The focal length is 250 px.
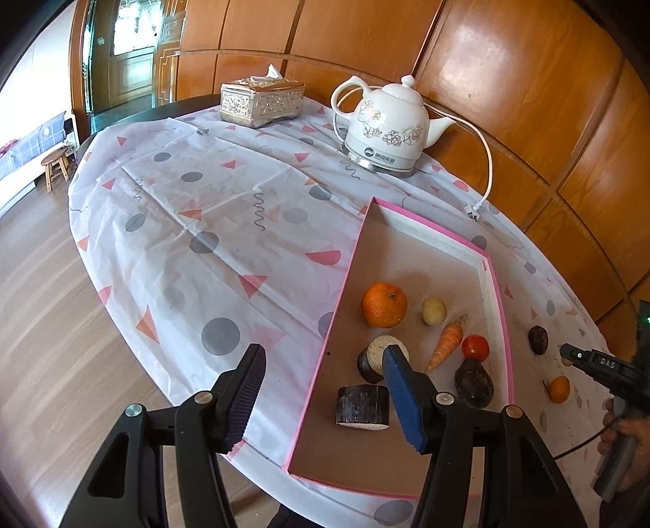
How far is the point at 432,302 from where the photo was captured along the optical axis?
22.1 centimetres

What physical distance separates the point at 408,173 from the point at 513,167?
0.25m

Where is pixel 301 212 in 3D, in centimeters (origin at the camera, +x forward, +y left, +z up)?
(29.0, 2.6, 8.4)

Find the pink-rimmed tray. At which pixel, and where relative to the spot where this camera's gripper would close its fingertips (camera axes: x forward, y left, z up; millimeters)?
(494, 294), offset (123, -210, 21)

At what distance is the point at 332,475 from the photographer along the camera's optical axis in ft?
0.43

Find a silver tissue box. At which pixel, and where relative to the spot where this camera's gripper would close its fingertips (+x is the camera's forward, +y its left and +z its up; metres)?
(262, 101), offset (0.264, 0.123, 0.400)

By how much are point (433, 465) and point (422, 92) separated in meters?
0.61

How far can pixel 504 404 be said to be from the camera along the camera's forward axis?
16.8 cm

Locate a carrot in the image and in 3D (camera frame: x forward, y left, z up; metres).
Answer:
(445,345), at (0.202, -0.111, -0.056)

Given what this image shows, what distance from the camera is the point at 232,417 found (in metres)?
0.07

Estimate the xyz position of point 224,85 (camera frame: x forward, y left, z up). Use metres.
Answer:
(0.378, 0.211, 0.425)

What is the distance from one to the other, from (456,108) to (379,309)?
49.0cm

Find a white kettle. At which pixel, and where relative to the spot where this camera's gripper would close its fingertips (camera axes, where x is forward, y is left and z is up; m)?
(389, 121), offset (0.214, -0.112, 0.305)

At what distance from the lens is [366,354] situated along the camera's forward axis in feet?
0.57

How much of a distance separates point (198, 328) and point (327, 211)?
0.20 metres

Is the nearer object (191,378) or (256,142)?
(191,378)

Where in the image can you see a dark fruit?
[473,383]

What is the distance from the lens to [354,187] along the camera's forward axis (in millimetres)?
347

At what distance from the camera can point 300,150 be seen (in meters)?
0.39

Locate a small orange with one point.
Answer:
[559, 388]

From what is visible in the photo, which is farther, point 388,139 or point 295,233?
point 388,139

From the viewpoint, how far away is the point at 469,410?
0.07 meters

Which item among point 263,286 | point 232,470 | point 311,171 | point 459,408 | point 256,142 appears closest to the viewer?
point 459,408
